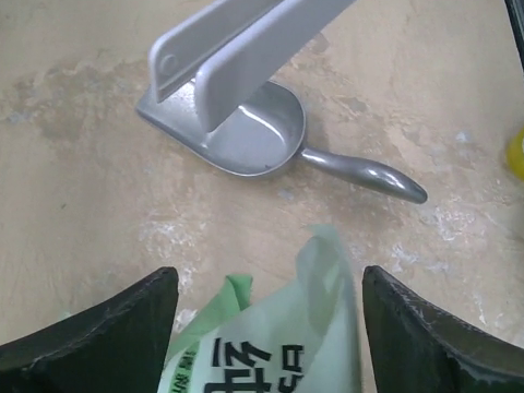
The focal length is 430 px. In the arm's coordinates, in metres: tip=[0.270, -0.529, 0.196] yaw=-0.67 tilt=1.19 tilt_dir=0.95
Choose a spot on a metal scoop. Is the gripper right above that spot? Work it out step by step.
Metal scoop: pixel (257, 142)
Going straight down, the gripper lands at: (306, 321)
Gap right in the image ≈ -0.038 m
Gap up in the image ≈ 0.142 m
Image right, in the arm's axes = (cos(yaw), sin(yaw)) = (cos(-0.67), sin(-0.67)) = (0.784, -0.621)
Image up, in the arm's axes = (-sin(yaw), cos(yaw)) = (0.621, 0.784)
Move = gap right × image right + gap up × image up = -0.038 × (0.784, -0.621) + 0.142 × (0.621, 0.784) = (0.058, 0.135) m
Target = tip + move = (0.270, -0.529) + (0.058, 0.135) = (0.328, -0.394) m
Length of the move = √(0.058² + 0.135²) = 0.147 m
Lined up (within 0.02 m)? 0.147 ≥ 0.02, so no
